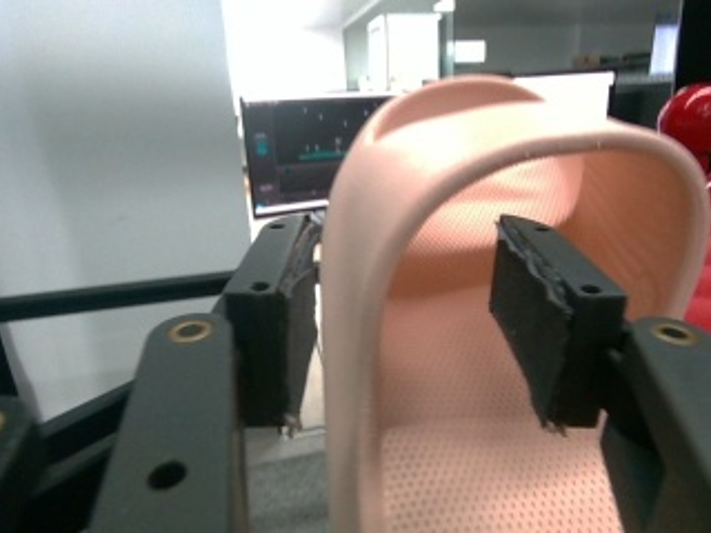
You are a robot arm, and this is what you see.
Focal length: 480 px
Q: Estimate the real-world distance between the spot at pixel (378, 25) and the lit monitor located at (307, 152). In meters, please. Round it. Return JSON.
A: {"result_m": 3.4}
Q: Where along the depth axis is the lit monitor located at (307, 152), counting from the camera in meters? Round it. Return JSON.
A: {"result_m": 1.5}
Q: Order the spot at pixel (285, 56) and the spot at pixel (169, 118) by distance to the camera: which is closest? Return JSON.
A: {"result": "spot at pixel (169, 118)"}
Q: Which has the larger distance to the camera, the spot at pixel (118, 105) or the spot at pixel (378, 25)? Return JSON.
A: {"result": "spot at pixel (378, 25)"}
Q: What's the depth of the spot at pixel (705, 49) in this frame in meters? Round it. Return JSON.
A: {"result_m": 1.2}
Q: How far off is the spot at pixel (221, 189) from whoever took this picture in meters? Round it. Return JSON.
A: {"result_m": 1.4}
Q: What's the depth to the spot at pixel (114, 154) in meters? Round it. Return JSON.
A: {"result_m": 1.4}
